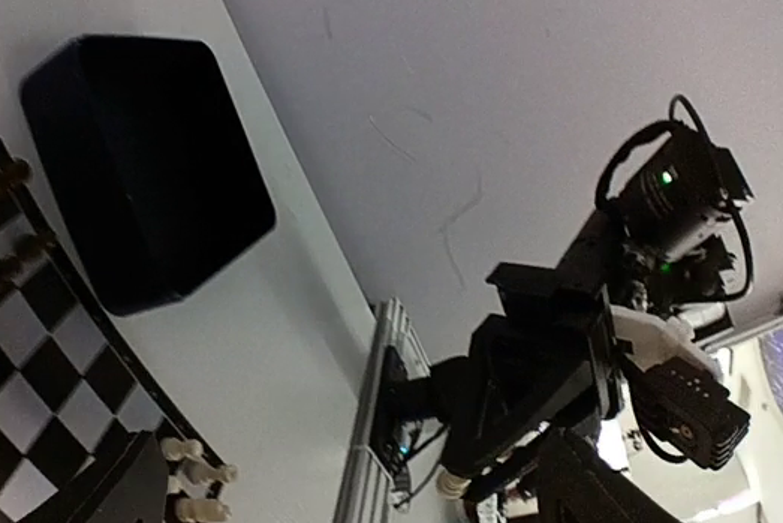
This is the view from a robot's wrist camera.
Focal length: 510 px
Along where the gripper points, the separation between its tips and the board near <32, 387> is 0.097m.
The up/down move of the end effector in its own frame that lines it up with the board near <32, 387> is 0.096m down.
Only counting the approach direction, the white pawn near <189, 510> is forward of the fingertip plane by 0.097m.
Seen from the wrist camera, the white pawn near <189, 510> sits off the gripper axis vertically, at 0.196m down.
